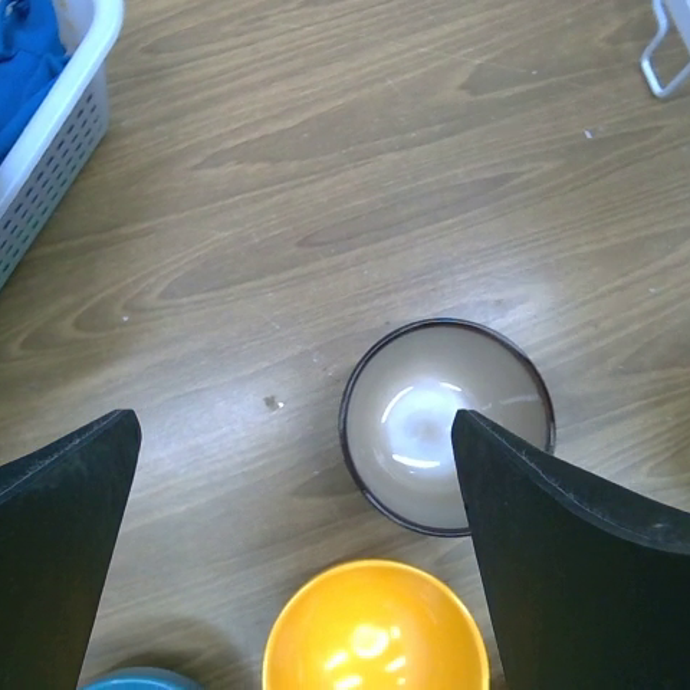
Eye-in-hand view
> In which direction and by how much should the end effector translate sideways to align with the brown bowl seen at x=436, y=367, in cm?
Right 7.9cm
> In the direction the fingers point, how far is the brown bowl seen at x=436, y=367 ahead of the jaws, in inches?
5.2in
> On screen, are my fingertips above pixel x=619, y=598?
Yes
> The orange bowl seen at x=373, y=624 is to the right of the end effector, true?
Yes
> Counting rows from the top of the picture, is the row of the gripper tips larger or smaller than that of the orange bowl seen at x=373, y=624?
Smaller
